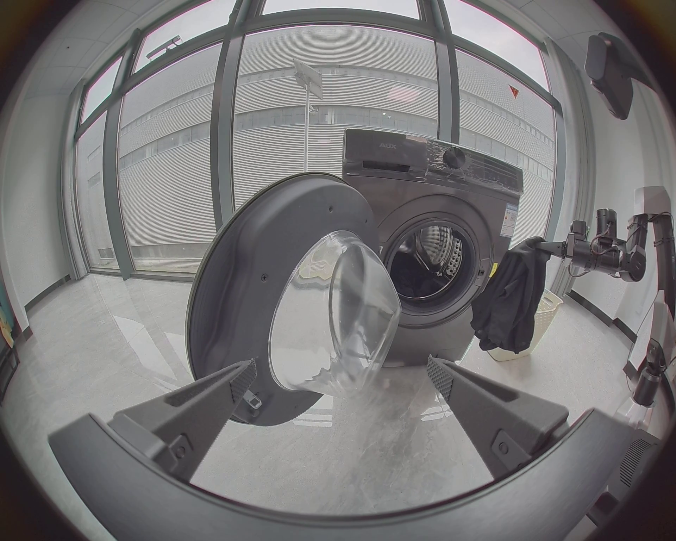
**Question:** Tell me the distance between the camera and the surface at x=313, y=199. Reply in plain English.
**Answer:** I'd estimate 205 mm.

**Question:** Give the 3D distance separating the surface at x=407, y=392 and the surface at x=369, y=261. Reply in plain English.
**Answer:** Approximately 610 mm.

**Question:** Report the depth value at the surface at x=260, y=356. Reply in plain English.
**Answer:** I'd estimate 191 mm.

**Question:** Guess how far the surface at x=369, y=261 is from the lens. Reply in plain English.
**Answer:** I'd say 314 mm.

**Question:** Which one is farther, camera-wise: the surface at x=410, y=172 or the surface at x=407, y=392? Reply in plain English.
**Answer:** My answer is the surface at x=407, y=392.

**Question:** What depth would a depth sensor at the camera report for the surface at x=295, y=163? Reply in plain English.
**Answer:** I'd say 1060 mm.

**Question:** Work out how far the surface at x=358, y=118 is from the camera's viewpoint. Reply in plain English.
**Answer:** Depth: 932 mm.

